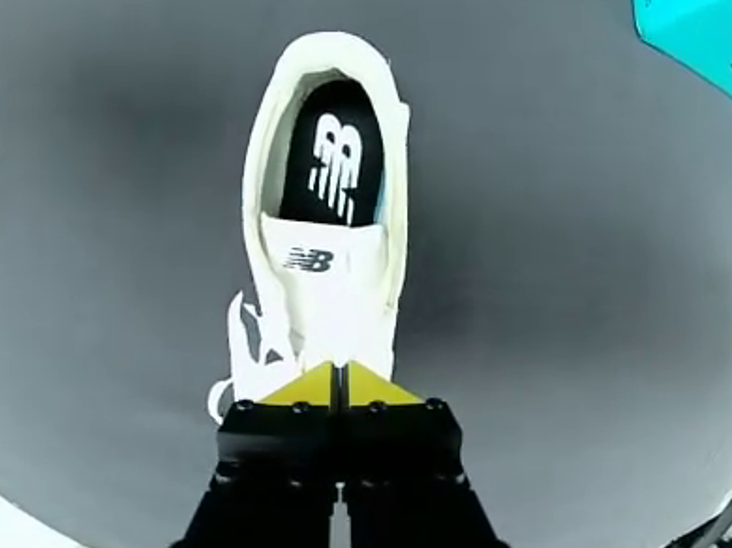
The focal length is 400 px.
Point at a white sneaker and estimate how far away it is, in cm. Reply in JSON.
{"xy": [323, 197], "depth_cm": 22.3}
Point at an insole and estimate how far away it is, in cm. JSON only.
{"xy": [336, 151], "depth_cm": 21.9}
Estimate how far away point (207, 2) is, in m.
0.247
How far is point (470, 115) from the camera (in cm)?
25.8
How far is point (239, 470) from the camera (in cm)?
6.8
